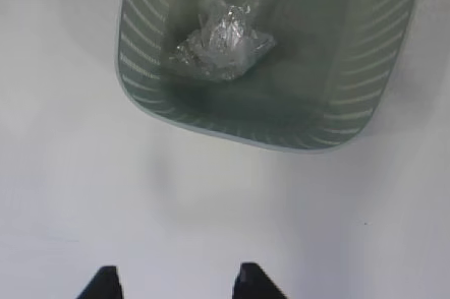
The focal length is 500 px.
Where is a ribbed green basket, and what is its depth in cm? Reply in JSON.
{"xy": [158, 82], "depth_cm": 35.5}
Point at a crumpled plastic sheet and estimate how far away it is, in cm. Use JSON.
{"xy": [223, 35], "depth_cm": 32.8}
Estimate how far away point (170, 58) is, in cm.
35.4
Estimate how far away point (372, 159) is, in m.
0.356
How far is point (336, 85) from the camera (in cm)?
34.7
